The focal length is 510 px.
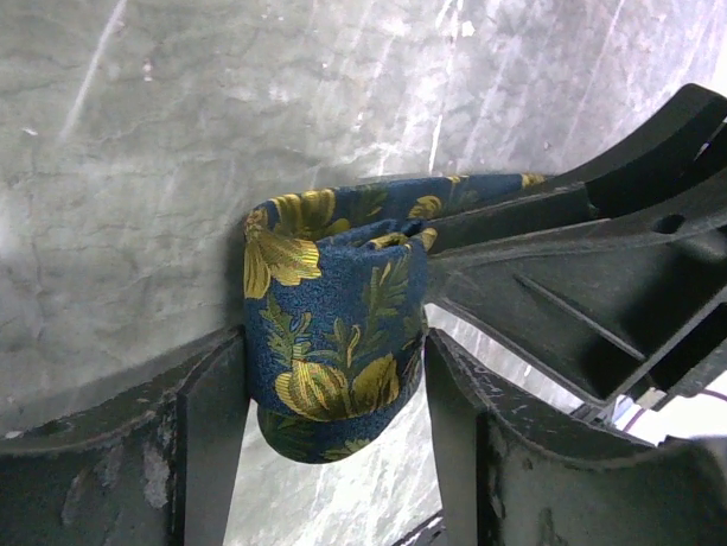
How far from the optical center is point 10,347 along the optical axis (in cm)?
11.0

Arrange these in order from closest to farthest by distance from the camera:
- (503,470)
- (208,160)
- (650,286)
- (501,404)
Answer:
(503,470) < (501,404) < (208,160) < (650,286)

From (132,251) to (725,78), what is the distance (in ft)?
2.64

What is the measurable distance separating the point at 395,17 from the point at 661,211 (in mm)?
108

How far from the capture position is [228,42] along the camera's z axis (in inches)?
5.19

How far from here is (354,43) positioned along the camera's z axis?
166mm

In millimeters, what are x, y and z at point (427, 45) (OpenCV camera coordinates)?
(24, -86, 194)

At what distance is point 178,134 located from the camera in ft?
0.42

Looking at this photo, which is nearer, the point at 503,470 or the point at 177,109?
the point at 503,470

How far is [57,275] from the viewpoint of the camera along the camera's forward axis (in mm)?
114

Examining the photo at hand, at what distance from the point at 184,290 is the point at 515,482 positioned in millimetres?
104

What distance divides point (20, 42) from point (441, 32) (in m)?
0.15

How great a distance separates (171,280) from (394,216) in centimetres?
8.6

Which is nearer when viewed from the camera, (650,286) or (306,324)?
(306,324)

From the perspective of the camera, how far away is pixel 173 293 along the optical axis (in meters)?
0.14

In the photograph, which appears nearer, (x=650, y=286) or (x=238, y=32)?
(x=238, y=32)

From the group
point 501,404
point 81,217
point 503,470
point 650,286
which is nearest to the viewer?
point 503,470

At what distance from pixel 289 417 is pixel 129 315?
0.05 meters

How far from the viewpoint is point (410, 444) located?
26.1cm

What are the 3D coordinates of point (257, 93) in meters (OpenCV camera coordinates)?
(-0.030, -0.050, 0.143)

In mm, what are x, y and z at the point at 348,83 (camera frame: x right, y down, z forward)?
(-5, -62, 168)

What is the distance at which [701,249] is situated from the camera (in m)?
0.15

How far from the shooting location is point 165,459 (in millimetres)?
79
